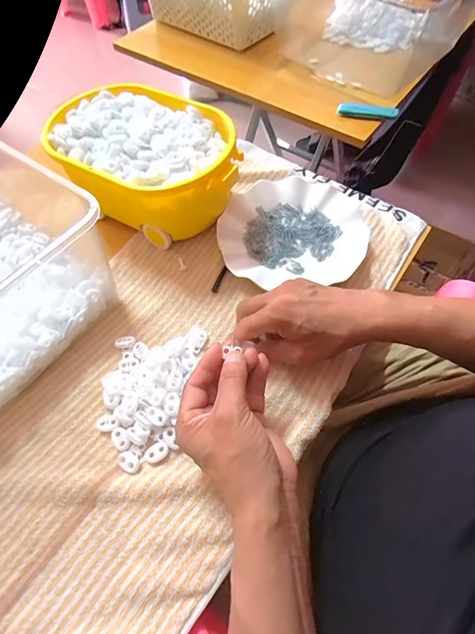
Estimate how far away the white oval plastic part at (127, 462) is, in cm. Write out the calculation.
Endpoints: (119, 454), (137, 470)
Physical size ≈ 2.3 cm
Size in the image = √((137 − 119)² + (470 − 454)²) = 24 px
Focal length ≈ 340 px
Depth = focal length × physical size / size in the image = 340 × 2.3 / 24 = 32.6 cm
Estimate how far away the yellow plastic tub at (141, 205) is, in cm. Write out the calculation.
Endpoints: (58, 106), (225, 208)
Physical size ≈ 25.3 cm
Size in the image = √((225 − 58)² + (208 − 106)²) = 196 px
Depth = focal length × physical size / size in the image = 340 × 25.3 / 196 = 43.9 cm
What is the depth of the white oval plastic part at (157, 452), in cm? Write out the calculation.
Endpoints: (145, 461), (166, 444)
Physical size ≈ 2.6 cm
Size in the image = √((166 − 145)² + (461 − 444)²) = 27 px
Depth = focal length × physical size / size in the image = 340 × 2.6 / 27 = 32.7 cm
